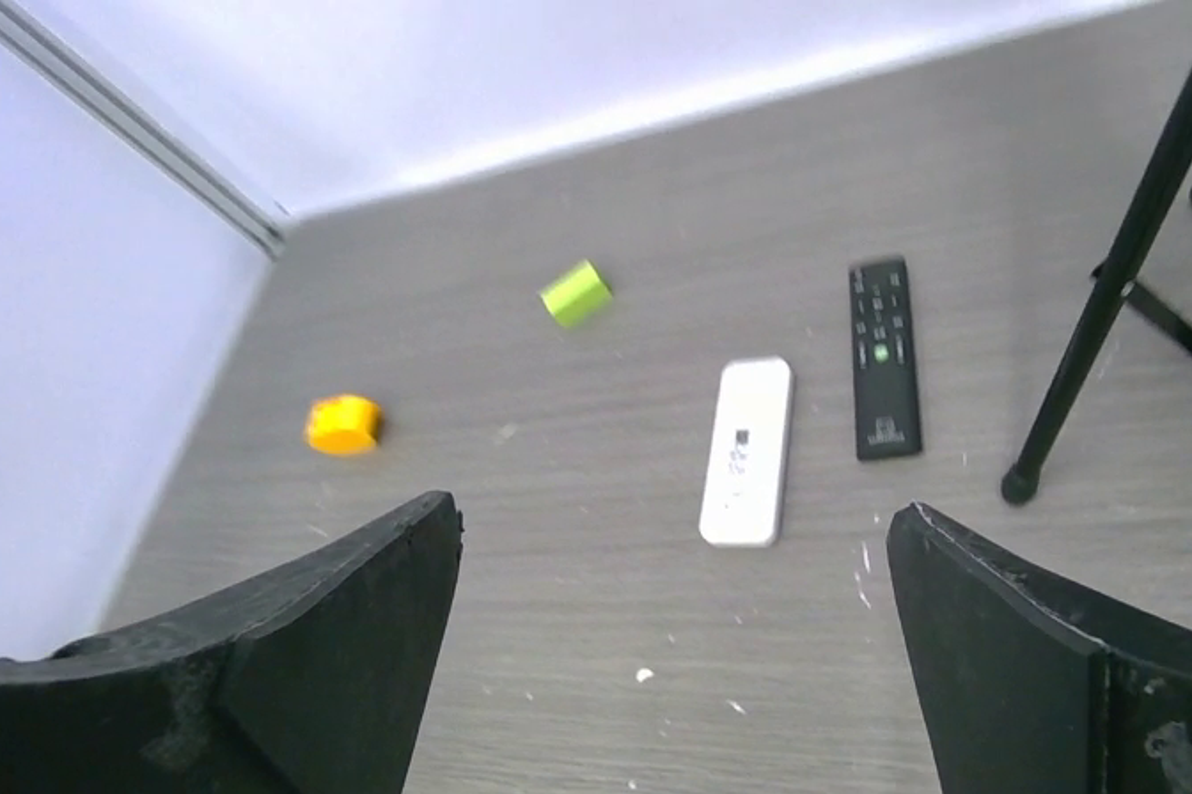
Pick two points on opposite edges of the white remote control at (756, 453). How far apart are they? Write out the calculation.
Actual span ≈ 4.9 cm
Edge pixels: (712, 448), (784, 457)
Span in pixels = √((784 - 712)² + (457 - 448)²) = 73 px
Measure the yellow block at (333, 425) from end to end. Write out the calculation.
Actual span ≈ 6.5 cm
Edge pixels: (305, 425), (378, 425)
Span in pixels = 378 - 305 = 73 px
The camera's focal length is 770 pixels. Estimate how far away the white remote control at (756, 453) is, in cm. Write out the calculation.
Depth = focal length × actual span / span in pixels = 770 × 4.9 / 73 = 51.7 cm
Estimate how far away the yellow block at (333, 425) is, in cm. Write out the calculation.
Depth = focal length × actual span / span in pixels = 770 × 6.5 / 73 = 68.6 cm
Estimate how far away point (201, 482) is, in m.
0.758
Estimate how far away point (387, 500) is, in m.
0.641
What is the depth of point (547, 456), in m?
0.593
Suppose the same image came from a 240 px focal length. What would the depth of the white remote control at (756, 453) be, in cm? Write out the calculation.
Depth = focal length × actual span / span in pixels = 240 × 4.9 / 73 = 16.1 cm
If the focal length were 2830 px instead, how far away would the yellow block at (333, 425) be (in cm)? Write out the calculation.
Depth = focal length × actual span / span in pixels = 2830 × 6.5 / 73 = 252.0 cm
